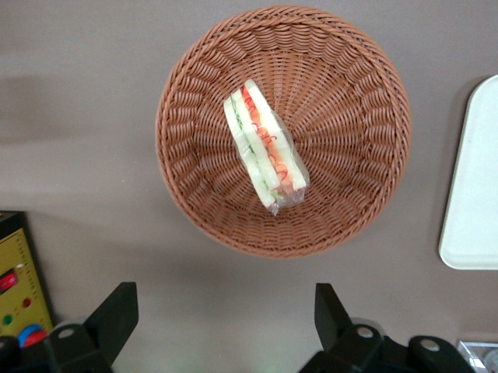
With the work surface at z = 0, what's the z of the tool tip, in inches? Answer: 10.5 inches
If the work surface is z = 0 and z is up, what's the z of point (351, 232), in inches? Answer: 2.2 inches
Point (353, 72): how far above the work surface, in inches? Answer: 1.0 inches
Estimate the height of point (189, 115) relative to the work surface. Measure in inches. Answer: 0.9 inches
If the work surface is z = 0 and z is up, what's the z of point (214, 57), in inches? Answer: 1.6 inches
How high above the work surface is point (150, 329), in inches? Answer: 0.0 inches
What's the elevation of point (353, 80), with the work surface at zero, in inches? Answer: 0.6 inches
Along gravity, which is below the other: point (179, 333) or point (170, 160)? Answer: point (179, 333)
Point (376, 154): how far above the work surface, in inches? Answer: 1.2 inches
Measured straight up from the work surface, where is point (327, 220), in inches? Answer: 1.2 inches
